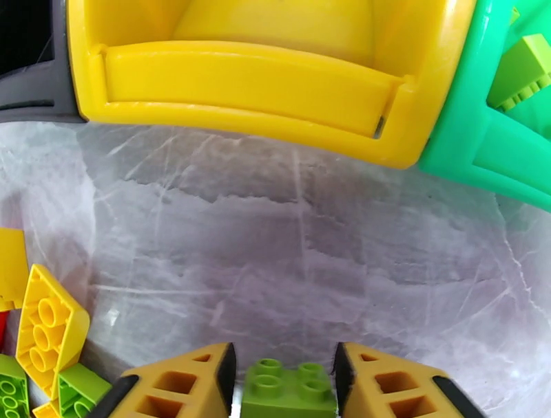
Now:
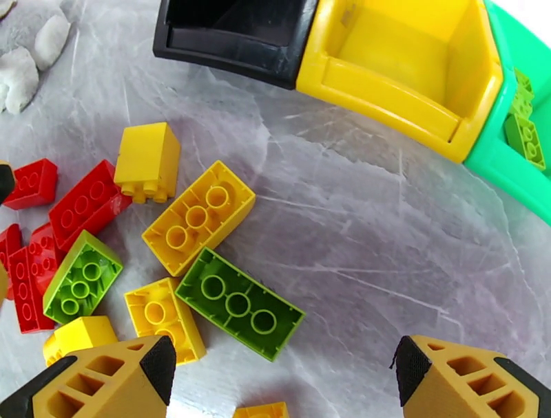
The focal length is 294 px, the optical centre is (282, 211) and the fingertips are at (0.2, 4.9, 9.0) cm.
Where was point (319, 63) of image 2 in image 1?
[92, 70]
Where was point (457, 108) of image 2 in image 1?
[390, 59]
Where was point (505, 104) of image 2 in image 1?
[497, 27]
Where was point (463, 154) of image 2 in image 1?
[412, 154]
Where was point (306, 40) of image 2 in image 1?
[67, 41]
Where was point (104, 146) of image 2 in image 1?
out of view
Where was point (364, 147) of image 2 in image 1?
[228, 167]
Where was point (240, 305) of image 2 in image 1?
out of view
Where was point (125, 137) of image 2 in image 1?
out of view
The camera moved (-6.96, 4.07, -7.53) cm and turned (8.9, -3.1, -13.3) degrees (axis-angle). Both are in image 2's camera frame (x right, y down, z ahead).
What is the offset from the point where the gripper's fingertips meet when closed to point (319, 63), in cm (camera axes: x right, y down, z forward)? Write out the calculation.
Match in image 1: (92, 70)
Lens distortion: too large to triangulate
Estimated depth ≈ 15.7 cm
Right of the camera ≈ 2.2 cm
Down from the camera ≈ -8.8 cm
From the fingertips = (right, down, depth) - fingertips = (2.2, -8.8, 15.7) - (0.2, 4.9, 9.0) = (2.0, -13.7, 6.7) cm
Between the fingers? no
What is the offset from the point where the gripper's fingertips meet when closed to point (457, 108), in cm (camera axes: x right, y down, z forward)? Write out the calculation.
Match in image 1: (390, 59)
Lens distortion: too large to triangulate
Estimated depth ≈ 16.9 cm
Right of the camera ≈ 12.5 cm
Down from the camera ≈ -7.3 cm
From the fingertips = (right, down, depth) - fingertips = (12.5, -7.3, 16.9) - (0.2, 4.9, 9.0) = (12.3, -12.2, 7.9) cm
Between the fingers? no
